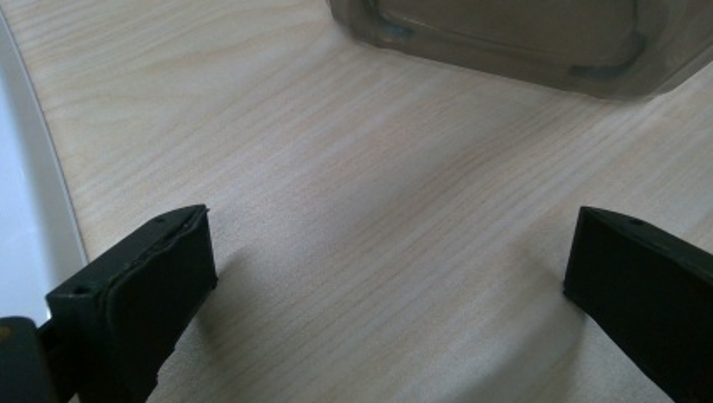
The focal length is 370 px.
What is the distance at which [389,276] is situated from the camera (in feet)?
0.342

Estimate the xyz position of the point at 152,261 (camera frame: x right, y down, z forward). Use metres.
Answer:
(-0.037, 0.011, 0.066)

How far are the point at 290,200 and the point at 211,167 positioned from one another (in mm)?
29

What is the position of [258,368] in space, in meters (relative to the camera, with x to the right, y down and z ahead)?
(-0.026, 0.043, 0.094)

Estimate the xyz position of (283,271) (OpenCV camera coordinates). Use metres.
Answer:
(-0.021, 0.020, 0.105)

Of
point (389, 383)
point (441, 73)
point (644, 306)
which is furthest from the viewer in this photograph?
point (441, 73)

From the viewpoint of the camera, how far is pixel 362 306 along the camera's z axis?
10.1cm

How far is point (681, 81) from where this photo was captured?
0.429 ft

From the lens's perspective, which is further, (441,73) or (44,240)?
(441,73)

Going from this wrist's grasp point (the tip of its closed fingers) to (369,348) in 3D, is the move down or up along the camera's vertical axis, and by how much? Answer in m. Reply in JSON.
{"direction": "down", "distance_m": 0.031}

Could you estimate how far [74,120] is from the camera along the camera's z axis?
4.93 inches

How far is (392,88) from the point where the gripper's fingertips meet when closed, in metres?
0.052

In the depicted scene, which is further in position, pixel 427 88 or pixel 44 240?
pixel 427 88

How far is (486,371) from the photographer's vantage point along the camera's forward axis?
9.4cm

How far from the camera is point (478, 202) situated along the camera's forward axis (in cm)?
11.4

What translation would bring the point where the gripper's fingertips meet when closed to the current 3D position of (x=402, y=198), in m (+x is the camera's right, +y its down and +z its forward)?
(0.005, -0.008, 0.001)

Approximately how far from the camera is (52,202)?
0.112 metres

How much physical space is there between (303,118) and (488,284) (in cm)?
8.0

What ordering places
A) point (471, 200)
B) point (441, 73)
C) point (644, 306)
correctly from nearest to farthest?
point (644, 306)
point (471, 200)
point (441, 73)

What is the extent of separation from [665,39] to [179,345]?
19.8 centimetres

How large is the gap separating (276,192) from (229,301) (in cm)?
3.5

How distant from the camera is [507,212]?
113mm

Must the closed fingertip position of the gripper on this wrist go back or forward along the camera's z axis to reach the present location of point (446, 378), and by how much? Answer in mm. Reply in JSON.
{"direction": "back", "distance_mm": 20}

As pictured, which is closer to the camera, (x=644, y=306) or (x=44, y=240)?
(x=644, y=306)

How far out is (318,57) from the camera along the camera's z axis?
5.40 inches

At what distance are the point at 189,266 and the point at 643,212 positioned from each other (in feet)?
0.431
